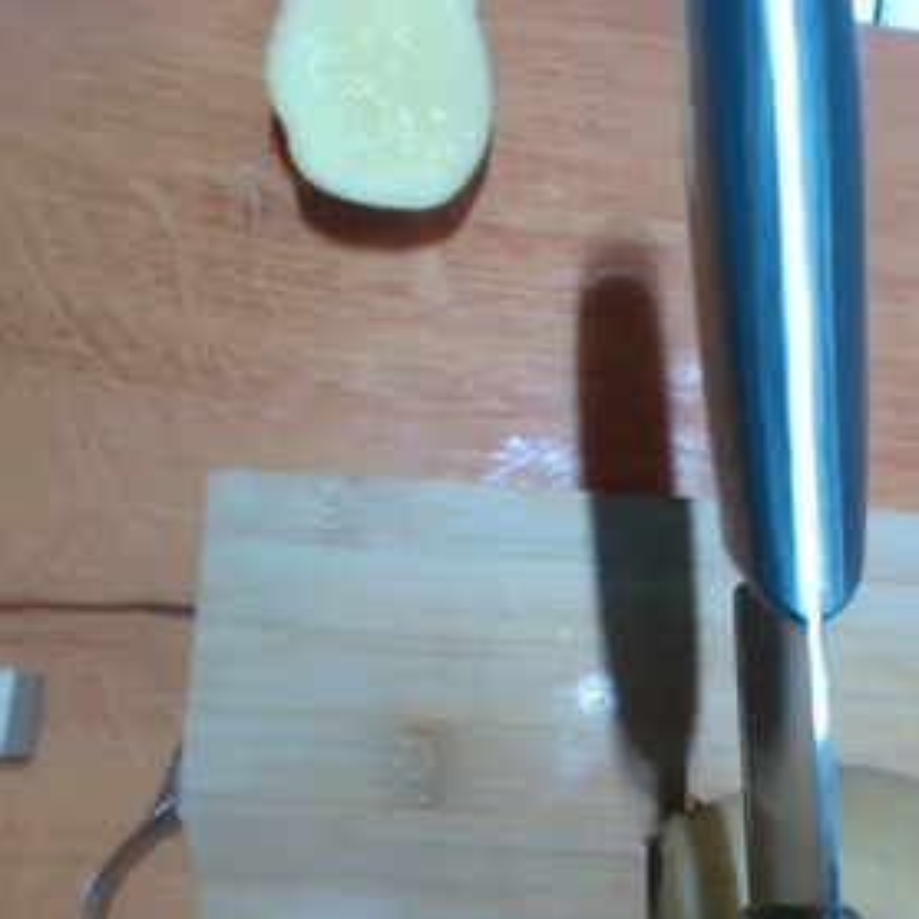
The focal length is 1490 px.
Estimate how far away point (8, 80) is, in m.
0.368
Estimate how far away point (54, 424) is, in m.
0.356
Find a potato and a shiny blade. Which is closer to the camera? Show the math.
Potato: at (381, 94), depth ~ 34.6 cm
Shiny blade: at (785, 728), depth ~ 18.7 cm
Comparison: 18.7 < 34.6
Closer: shiny blade
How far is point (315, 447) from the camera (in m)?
0.357
